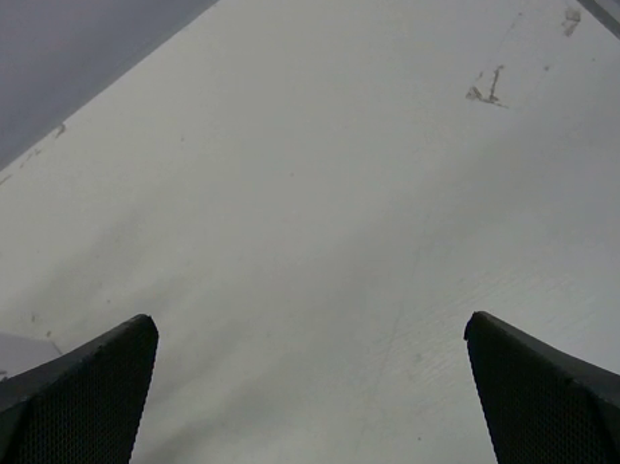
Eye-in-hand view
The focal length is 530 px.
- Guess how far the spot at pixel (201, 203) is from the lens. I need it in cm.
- 47.4cm
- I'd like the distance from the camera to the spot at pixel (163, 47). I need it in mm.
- 550mm
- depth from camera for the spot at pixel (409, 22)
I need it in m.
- 0.455m
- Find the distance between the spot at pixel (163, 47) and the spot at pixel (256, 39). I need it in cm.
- 10.9cm
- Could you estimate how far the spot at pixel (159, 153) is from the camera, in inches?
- 20.1in
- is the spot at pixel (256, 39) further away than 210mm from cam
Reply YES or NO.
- YES
